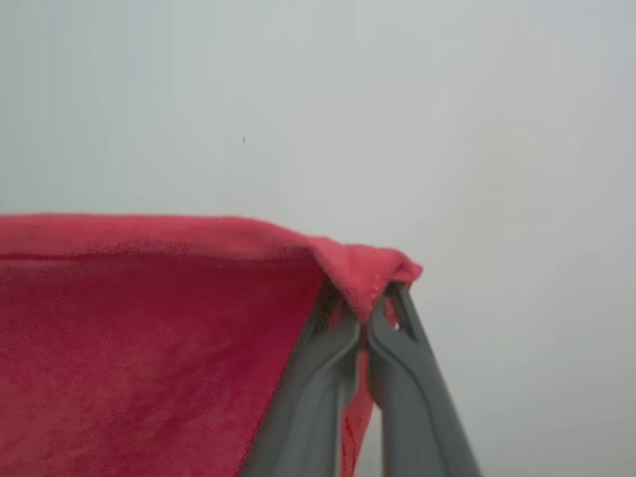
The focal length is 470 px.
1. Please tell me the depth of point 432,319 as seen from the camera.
63.1cm
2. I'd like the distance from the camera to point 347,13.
59.4cm
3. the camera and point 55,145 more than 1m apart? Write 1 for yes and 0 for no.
0
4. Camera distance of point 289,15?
61.7cm
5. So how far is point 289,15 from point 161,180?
29.9cm
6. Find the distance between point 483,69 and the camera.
55.6cm
